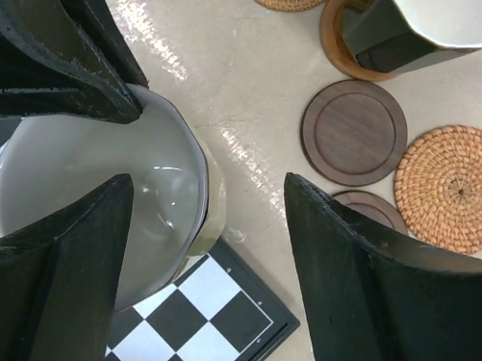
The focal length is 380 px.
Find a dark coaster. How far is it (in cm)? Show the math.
Pixel: (354, 124)
Endpoints: (302, 133), (406, 133)
Span in the image = 406 - 302 = 104 px
Real span ≈ 8.8 cm
Depth = focal length * real span / span in the image = 380 * 8.8 / 104 = 32.2 cm
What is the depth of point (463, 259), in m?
0.07
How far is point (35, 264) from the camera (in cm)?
6.8
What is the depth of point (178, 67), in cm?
32.6
